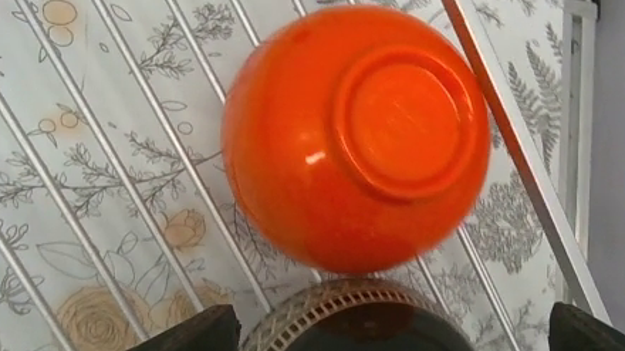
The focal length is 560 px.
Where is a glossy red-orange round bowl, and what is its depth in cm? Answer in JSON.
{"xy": [357, 138], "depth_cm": 17.7}
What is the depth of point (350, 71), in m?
0.179
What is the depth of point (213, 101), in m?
0.262
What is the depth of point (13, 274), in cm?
23.4
